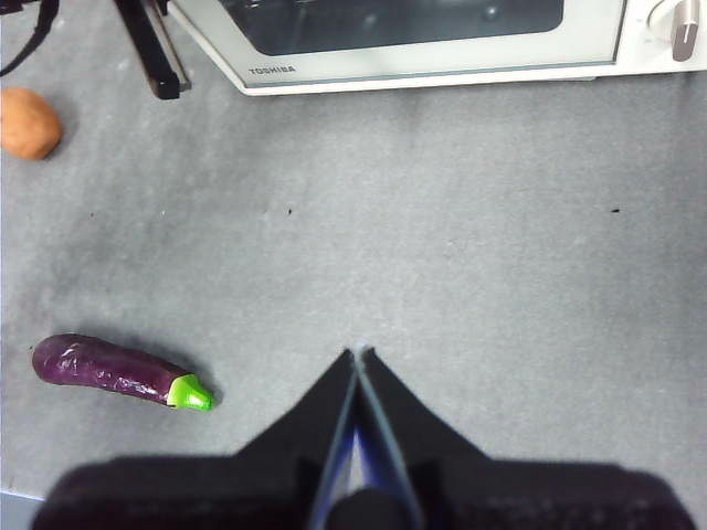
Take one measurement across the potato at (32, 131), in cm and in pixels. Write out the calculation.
Physical size ≈ 7.2 cm
Edges: (32, 91), (32, 159)
Size in the image = 159 - 91 = 68 px
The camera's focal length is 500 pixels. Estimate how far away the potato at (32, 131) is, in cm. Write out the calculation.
Depth = focal length · physical size / size in the image = 500 · 7.2 / 68 = 52.9 cm
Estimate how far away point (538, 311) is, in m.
0.338
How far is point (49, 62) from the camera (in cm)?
58.6
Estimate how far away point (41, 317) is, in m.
0.469
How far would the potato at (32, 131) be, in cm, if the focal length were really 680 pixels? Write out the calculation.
Depth = focal length · physical size / size in the image = 680 · 7.2 / 68 = 72.0 cm
